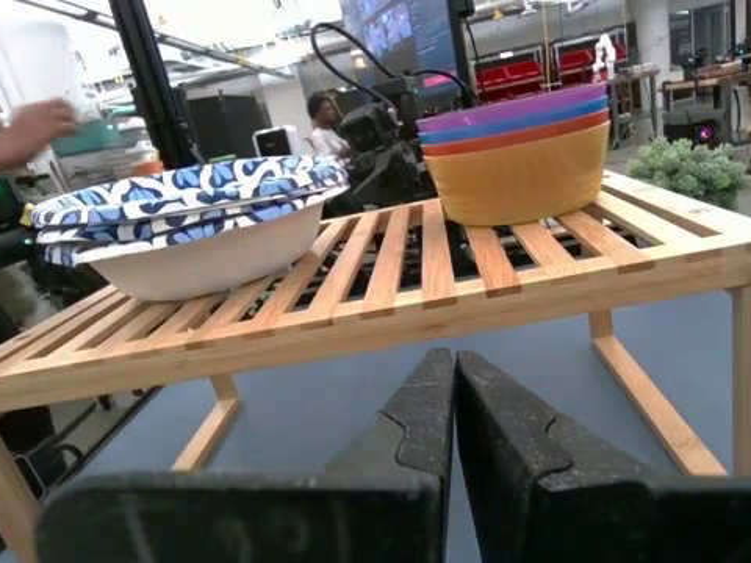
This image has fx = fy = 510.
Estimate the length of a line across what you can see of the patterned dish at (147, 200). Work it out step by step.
Actual size: about 17.8 cm
Edge pixels: (31, 214), (343, 166)
Apparent size = sqrt((343 - 31)^2 + (214 - 166)^2) = 316 px
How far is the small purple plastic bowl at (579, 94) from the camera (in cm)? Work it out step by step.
Actual size: about 10.6 cm
Edge pixels: (418, 128), (605, 89)
Apparent size = sqrt((605 - 418)^2 + (128 - 89)^2) = 191 px
Depth = focal length * actual size / apparent size = 510 * 10.6 / 191 = 28.3 cm
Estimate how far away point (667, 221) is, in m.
0.259
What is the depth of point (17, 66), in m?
3.373
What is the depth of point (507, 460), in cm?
6.4
